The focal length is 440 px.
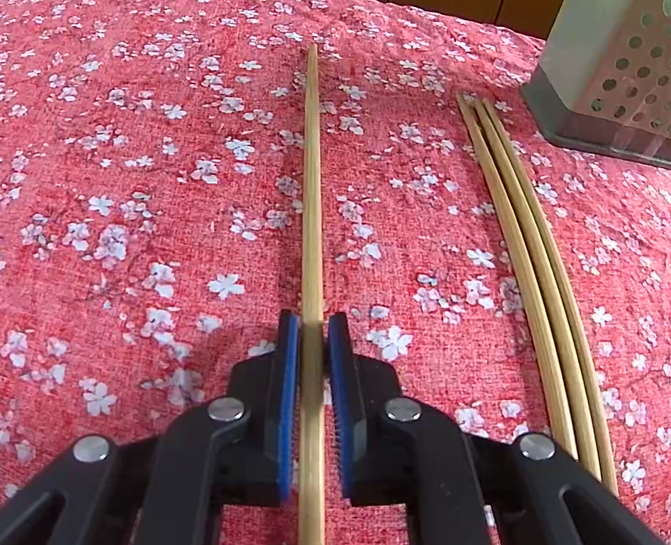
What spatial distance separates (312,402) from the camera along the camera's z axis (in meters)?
0.117

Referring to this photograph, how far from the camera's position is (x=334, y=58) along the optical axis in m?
0.221

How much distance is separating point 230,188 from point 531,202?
12.8cm

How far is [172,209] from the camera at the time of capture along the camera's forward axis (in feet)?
0.488

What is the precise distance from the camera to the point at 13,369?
0.106 metres

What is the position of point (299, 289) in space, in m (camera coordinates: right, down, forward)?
(-0.012, 0.005, 0.141)

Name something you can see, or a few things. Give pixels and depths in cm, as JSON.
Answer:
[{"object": "red floral tablecloth", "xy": [29, 199], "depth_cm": 13.9}, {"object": "bamboo chopstick", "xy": [311, 183], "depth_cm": 16.1}, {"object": "grey perforated utensil holder", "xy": [650, 71], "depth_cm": 16.7}]

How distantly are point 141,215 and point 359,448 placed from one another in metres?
0.116

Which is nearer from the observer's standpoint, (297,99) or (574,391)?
(574,391)

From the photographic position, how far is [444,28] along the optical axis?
26.2 cm

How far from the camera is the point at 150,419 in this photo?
0.110 m

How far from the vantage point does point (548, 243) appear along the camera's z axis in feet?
0.538

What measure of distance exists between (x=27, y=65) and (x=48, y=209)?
0.126 m

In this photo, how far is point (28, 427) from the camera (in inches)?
3.89

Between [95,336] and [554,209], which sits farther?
[554,209]

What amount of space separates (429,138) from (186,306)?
13.3 cm

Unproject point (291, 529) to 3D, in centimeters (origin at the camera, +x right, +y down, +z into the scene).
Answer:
(-1.1, 6.9, 10.1)

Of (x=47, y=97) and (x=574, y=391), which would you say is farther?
(x=47, y=97)
